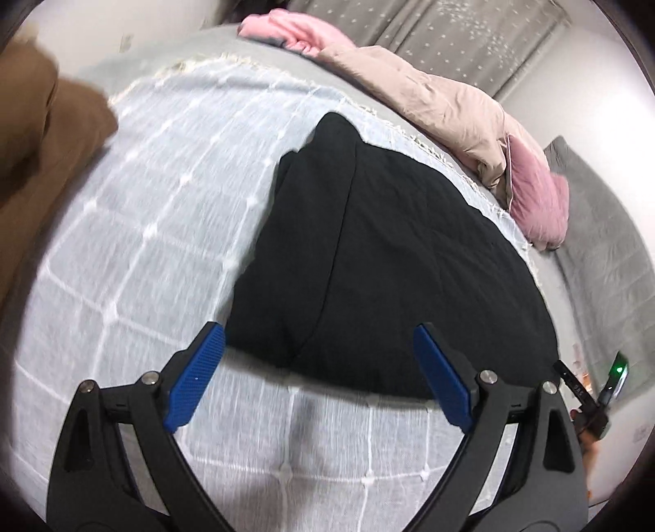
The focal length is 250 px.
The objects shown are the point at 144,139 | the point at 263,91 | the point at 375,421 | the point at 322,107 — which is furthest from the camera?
the point at 322,107

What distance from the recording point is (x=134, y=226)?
0.492 ft

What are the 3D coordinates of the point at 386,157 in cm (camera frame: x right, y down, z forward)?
(9.2, -14.1, 32.1)

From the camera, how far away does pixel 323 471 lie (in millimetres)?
122

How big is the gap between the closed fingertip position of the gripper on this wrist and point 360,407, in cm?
8.0

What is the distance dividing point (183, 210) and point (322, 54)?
28.66 inches

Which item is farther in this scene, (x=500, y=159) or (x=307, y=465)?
(x=500, y=159)

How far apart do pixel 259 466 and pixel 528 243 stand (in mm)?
1123

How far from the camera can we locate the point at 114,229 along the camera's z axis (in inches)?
5.51

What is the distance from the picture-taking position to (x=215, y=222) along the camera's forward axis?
0.187m

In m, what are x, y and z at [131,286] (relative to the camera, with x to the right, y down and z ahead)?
(-0.122, 0.017, 0.131)

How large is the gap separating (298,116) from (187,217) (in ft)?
0.856

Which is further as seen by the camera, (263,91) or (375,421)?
(263,91)

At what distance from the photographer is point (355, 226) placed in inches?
8.35

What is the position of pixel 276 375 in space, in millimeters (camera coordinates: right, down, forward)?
(-27, 72, 146)

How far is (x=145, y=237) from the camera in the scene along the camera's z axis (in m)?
0.151

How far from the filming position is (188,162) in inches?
8.03

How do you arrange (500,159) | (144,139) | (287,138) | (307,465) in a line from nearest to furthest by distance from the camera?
(307,465) < (144,139) < (287,138) < (500,159)

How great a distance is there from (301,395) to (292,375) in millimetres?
15

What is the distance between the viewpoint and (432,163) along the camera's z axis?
54.0 centimetres

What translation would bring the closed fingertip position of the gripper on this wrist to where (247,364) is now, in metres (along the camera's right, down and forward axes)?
(-0.044, 0.029, 0.011)

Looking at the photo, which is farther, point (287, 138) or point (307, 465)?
point (287, 138)

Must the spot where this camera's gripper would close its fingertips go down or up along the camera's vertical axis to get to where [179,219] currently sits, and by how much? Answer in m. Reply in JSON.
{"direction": "up", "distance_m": 0.066}

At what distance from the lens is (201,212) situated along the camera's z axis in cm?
18.5

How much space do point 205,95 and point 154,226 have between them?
23.9cm

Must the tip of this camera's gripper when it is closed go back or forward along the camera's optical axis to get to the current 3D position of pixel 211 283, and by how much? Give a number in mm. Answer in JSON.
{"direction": "forward", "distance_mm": 30}

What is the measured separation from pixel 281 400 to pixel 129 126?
0.981 ft
